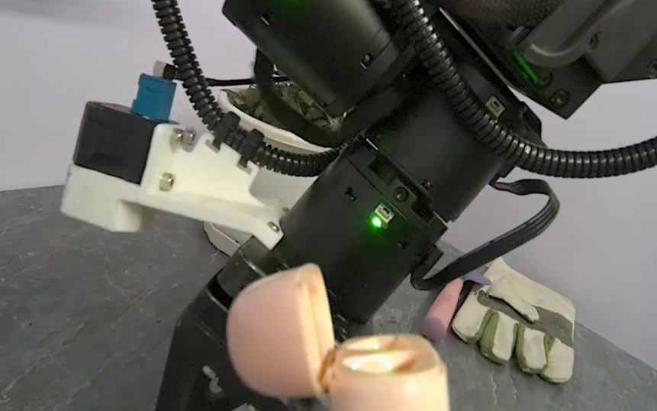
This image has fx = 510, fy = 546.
Report the depth value at the spot at pixel 420,127. Answer in cm. A rough figure will do. Don't use digits.
seventeen centimetres

Using depth, how far is the spot at pixel 420,127 from the spot at pixel 154,150 in cm? A rough figure will do. Don't use digits.
ten centimetres

Could you estimate how much farther the spot at pixel 66,399 is from the camera than the spot at pixel 465,186 in cm? A rough figure will do. Don't use digits.
eighteen centimetres

Which of these is closer to the viewer: the spot at pixel 331,227 or the spot at pixel 2,284?
the spot at pixel 331,227

